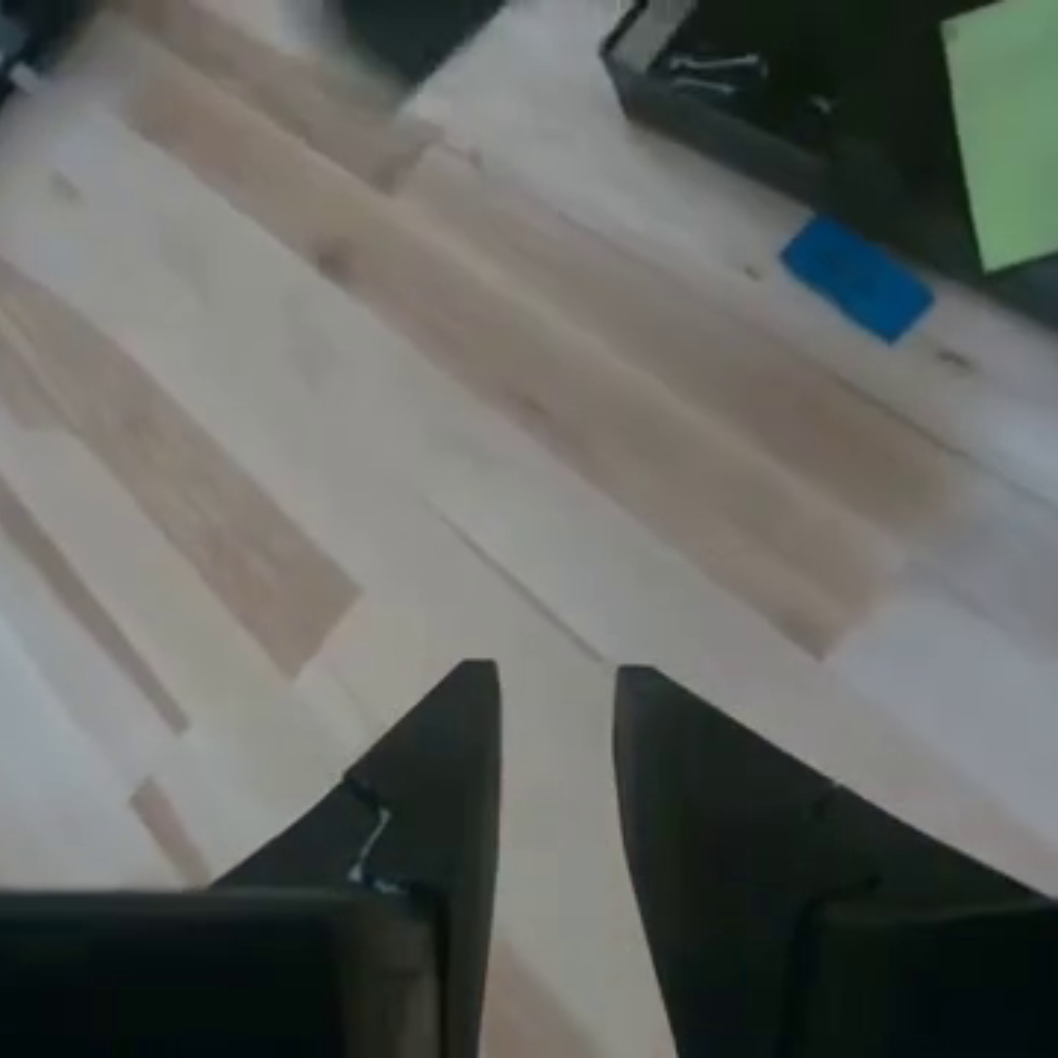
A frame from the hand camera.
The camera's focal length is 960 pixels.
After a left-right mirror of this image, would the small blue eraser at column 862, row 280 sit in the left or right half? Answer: Left
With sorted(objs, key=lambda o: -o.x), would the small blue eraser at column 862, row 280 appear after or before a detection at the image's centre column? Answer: Before
